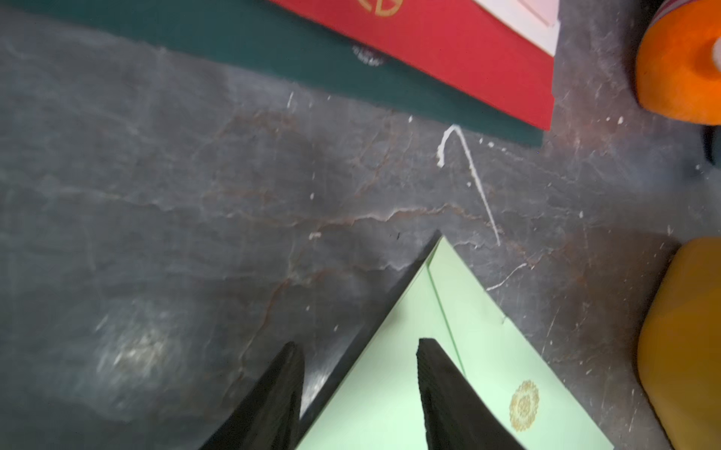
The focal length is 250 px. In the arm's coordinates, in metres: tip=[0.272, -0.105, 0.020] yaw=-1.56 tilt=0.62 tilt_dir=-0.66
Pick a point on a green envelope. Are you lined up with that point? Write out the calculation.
Green envelope: pixel (371, 416)
Where the gripper would land if lowered vertically: (349, 344)
Gap right in the image: about 0.011 m
Gap up in the image: about -0.031 m
Image right, in the arm's axes = (cos(yaw), sin(yaw)) = (cos(-1.56), sin(-1.56)) = (0.011, -1.000)
Image up, in the arm's axes = (-sin(yaw), cos(yaw)) = (1.000, 0.011)
Move = gap right * image right + gap up * image up = 0.011 * (0.011, -1.000) + (-0.031) * (1.000, 0.011) = (-0.031, -0.011) m
New position = tip + move = (0.272, -0.105) + (-0.031, -0.011) = (0.241, -0.116) m
Length of the move = sqrt((-0.031)^2 + (-0.011)^2) = 0.033 m
Lined up (within 0.02 m)? 0.033 >= 0.02, so no
